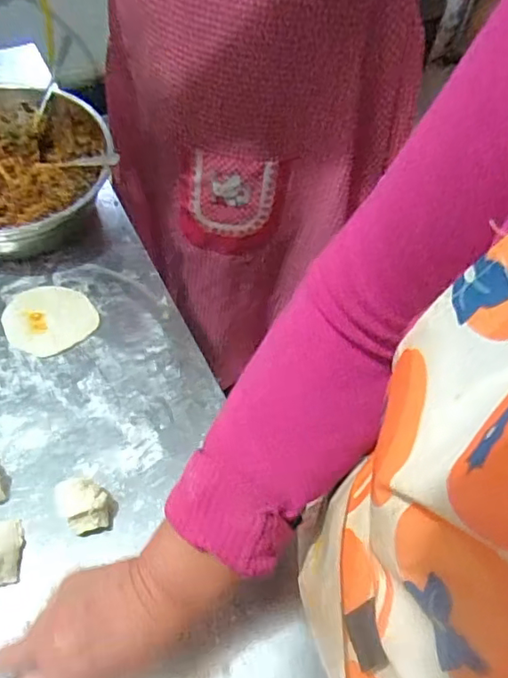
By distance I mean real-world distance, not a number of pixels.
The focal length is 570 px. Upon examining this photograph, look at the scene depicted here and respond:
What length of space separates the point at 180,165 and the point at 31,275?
248 mm

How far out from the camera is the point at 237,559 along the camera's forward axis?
1.125ft

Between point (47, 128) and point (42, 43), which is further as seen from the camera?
point (42, 43)

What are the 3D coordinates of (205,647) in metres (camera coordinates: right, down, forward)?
(-0.042, 0.265, 0.443)

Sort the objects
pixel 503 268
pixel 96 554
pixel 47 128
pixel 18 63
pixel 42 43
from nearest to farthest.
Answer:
pixel 503 268
pixel 96 554
pixel 47 128
pixel 18 63
pixel 42 43

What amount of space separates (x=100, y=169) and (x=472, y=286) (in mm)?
572

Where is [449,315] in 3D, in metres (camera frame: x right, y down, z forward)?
(0.072, -0.006, 0.220)

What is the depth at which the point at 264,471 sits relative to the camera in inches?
13.21

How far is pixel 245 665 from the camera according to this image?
1.439ft

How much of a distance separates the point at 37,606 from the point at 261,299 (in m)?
0.609

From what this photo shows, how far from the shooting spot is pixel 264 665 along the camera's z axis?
0.440 metres

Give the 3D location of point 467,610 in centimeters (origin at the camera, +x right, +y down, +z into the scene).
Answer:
(7.5, 9.5, 18.5)

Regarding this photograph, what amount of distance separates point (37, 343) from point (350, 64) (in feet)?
1.583

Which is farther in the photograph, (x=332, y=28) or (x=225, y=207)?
(x=225, y=207)

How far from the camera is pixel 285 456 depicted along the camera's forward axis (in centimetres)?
33.5

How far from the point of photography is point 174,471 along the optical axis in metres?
0.558

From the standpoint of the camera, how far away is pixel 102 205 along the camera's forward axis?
769 mm

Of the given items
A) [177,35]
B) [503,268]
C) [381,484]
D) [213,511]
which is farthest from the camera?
[177,35]

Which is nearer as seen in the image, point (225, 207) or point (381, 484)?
point (381, 484)

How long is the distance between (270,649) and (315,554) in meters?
0.145

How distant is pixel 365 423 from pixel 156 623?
18.9 cm

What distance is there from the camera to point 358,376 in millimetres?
328

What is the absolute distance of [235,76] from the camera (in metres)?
0.727
